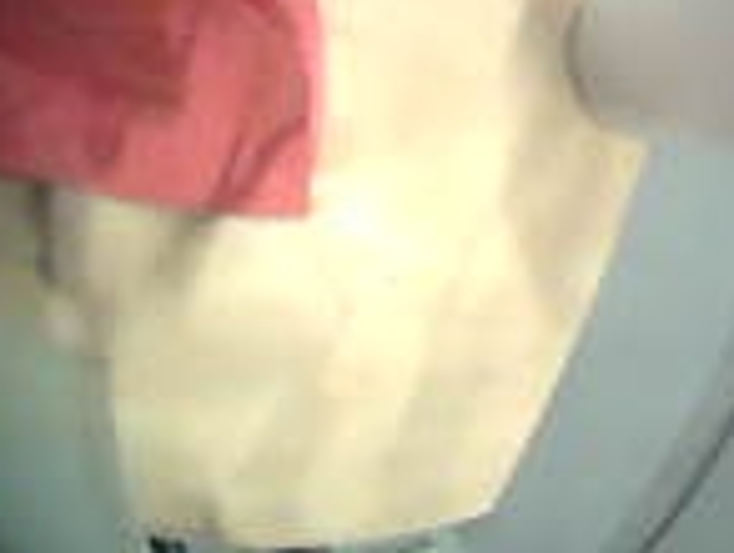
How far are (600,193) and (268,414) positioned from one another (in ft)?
1.188

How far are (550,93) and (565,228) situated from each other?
13.8 centimetres

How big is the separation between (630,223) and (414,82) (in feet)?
2.505

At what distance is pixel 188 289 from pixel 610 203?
0.385m

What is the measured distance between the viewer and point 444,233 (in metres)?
0.289

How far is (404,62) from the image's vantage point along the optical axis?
21.9cm

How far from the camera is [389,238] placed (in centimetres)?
27.8

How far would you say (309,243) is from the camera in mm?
263

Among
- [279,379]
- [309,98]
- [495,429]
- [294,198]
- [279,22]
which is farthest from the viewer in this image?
[495,429]

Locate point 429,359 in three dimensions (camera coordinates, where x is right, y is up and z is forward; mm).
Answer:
(51, -73, 344)

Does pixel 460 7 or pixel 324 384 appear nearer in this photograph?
pixel 460 7

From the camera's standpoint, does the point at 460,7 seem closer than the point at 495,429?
Yes

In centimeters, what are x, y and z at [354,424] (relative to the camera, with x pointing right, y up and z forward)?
(-1.7, -12.9, 35.1)

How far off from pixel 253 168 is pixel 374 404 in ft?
0.768

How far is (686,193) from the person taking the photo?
60.4cm

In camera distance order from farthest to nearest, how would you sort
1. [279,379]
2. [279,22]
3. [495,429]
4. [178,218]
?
[495,429]
[279,379]
[178,218]
[279,22]

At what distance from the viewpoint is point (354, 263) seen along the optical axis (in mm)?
279

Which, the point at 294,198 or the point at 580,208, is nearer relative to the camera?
the point at 294,198

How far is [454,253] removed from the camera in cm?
30.1

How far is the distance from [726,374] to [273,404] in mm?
776

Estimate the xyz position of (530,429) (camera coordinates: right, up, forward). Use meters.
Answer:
(0.185, -0.206, 0.463)

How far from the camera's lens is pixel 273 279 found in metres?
0.269

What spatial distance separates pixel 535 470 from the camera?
970 mm
